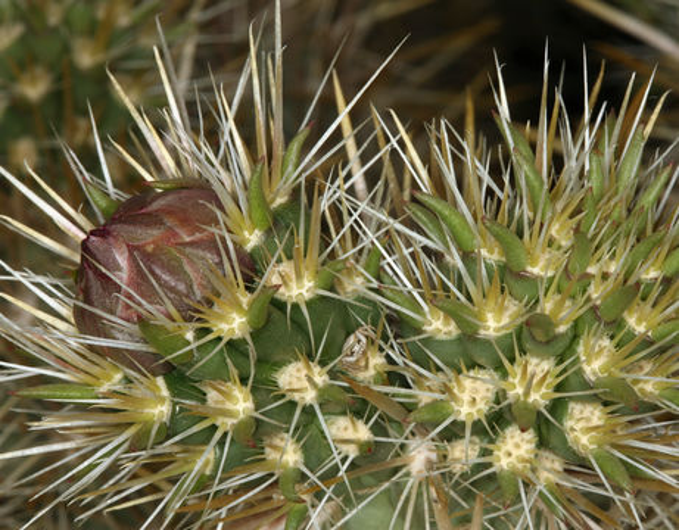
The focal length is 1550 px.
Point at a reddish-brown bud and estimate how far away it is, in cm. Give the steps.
Position in the image: (149, 267)
Endpoints: (93, 336), (211, 190)
Size in the image = sqrt((211 - 93)^2 + (336 - 190)^2) = 188 px
True size ≈ 2.1 cm
Distance from the camera = focal length * true size / size in the image = 1550 * 2.1 / 188 = 17.3 cm
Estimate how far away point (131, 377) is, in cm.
17.9
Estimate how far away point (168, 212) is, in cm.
17.5
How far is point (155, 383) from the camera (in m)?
0.179
